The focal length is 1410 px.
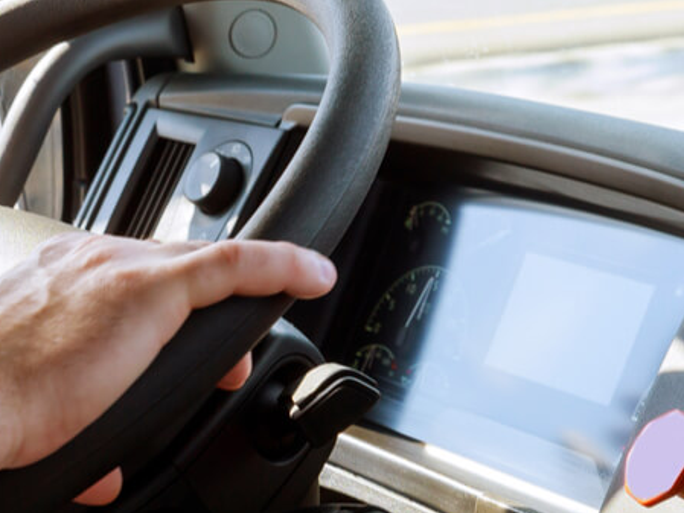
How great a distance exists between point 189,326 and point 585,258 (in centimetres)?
64

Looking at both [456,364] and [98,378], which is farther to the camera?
[456,364]

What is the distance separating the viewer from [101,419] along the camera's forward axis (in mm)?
665

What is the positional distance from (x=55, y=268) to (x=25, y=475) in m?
0.11

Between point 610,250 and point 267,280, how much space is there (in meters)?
0.61

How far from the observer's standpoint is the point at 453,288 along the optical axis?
4.50 feet

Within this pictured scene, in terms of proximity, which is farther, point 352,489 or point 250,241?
point 352,489

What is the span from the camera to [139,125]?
1693 mm

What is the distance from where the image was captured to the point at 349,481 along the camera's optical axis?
133cm

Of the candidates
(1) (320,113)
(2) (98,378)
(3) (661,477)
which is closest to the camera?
(2) (98,378)

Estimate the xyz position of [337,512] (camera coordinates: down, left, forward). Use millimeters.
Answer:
(158, 3, 862)

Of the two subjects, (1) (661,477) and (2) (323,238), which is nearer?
(2) (323,238)

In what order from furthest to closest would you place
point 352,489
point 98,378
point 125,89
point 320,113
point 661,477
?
point 125,89 → point 352,489 → point 661,477 → point 320,113 → point 98,378

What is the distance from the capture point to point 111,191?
1.65m

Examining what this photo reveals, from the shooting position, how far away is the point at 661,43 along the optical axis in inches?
68.4

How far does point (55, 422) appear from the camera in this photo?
2.12 feet

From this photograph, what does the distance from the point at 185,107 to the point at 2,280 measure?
0.95 meters

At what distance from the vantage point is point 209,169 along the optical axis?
145 cm

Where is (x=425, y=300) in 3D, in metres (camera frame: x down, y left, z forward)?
(0.04, -0.08, 1.39)

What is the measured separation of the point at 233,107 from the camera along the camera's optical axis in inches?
61.6

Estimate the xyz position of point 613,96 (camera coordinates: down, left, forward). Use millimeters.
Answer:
(-182, -309, 1621)

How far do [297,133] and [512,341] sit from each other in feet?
1.09

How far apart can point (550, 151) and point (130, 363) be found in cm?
67
